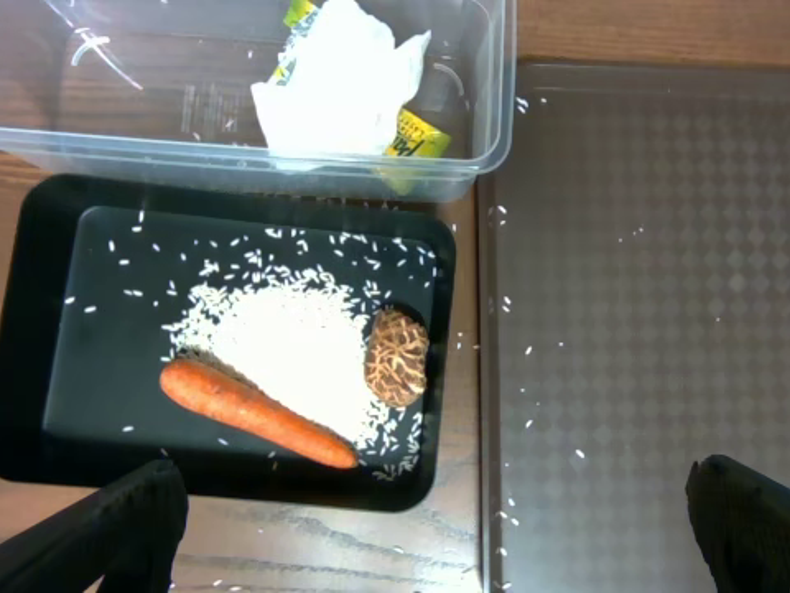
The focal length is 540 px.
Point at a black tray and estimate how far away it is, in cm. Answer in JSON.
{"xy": [74, 389], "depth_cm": 35.2}
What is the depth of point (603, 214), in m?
0.390
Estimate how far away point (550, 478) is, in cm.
36.6
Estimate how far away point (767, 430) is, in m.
0.380
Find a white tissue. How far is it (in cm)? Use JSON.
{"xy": [329, 112], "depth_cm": 33.9}
